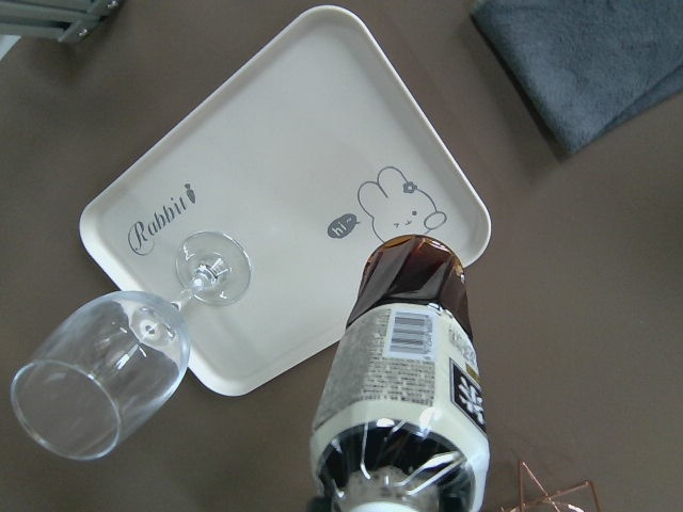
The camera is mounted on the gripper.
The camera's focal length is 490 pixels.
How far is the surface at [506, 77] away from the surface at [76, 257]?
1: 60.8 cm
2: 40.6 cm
2: 40.6 cm
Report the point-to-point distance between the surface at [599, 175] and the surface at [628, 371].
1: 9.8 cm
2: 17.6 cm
2: 17.6 cm
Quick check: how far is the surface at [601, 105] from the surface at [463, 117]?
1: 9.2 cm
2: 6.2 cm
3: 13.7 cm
1: 9.2 cm
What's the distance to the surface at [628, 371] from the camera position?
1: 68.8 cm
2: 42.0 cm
2: 42.0 cm
